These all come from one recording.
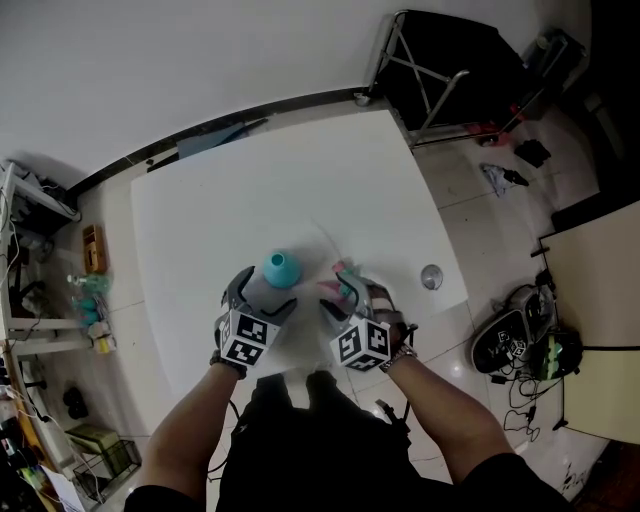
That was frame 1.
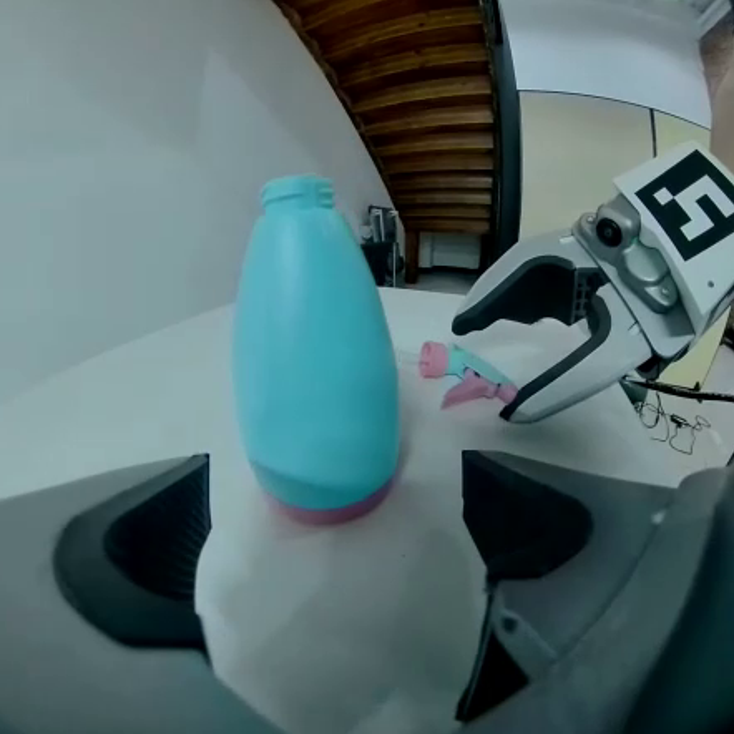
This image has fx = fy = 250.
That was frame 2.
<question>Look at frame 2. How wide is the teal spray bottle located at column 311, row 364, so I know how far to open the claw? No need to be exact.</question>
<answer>6 centimetres</answer>
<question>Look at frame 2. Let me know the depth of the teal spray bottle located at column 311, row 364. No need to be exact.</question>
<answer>9 centimetres</answer>
